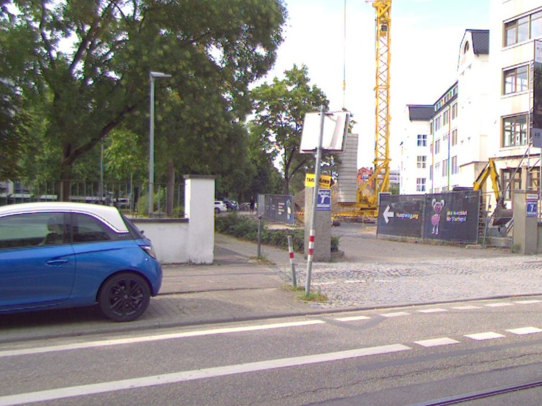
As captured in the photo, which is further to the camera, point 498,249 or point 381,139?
point 381,139

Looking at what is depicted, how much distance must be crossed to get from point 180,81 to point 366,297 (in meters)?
10.8

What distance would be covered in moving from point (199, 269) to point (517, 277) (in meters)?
6.88

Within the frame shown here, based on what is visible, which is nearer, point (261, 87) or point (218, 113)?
point (218, 113)

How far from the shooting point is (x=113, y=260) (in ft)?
23.8

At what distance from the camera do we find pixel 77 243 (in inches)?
281

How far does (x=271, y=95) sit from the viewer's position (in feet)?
151

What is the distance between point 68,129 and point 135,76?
296 cm

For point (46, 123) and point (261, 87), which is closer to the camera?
point (46, 123)

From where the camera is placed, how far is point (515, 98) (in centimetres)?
4166

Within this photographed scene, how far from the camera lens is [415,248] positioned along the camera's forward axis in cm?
1654

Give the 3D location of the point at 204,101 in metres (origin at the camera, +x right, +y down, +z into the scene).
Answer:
(-2.12, -3.21, 18.35)

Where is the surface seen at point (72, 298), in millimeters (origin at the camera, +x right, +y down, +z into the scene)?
(-2429, 1136, 7108)

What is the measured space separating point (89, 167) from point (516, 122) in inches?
1535

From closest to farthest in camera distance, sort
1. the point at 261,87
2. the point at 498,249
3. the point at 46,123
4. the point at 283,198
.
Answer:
the point at 498,249, the point at 46,123, the point at 283,198, the point at 261,87

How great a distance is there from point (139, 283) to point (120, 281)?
23 centimetres

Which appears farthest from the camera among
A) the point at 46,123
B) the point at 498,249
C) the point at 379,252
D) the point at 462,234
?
the point at 462,234

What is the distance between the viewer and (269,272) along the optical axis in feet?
36.2

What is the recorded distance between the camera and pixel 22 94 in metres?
16.7

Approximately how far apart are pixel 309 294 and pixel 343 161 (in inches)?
1277

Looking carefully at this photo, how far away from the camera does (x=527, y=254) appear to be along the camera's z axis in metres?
15.1

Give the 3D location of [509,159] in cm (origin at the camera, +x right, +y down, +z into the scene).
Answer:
(1932, -338, 4217)

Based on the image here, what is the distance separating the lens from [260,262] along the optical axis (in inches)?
484
